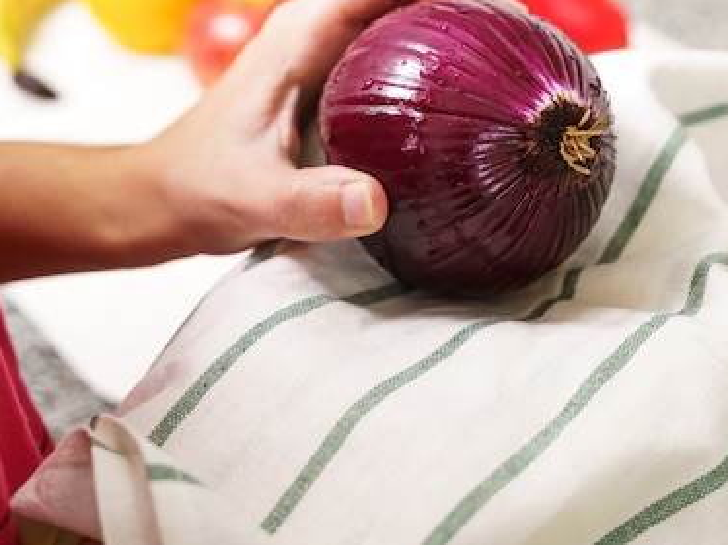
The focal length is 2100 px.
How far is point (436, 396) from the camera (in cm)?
69.3
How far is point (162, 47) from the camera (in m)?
1.062
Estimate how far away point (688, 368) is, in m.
0.698
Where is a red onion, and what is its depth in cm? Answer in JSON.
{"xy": [472, 143], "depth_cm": 70.9}
